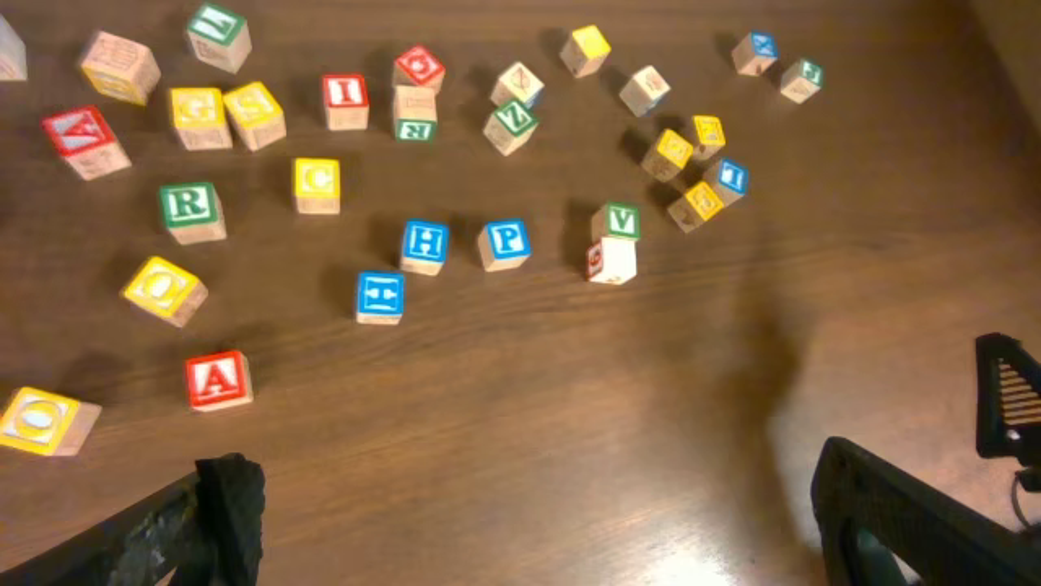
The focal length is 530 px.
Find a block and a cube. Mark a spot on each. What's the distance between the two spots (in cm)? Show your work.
Block: at (82, 135), depth ~ 33.5 cm
Cube: at (121, 70), depth ~ 35.4 cm
Gap in the image plane ~ 5.1 cm
Depth gap = 35.4 - 33.5 = 1.9 cm
Straight-line distance = sqrt(gap in the image plane**2 + depth gap**2) = sqrt(5.1**2 + 1.9**2) = 5.4 cm
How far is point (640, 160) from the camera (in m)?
0.514
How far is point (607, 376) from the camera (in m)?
0.438
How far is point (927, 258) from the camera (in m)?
0.611
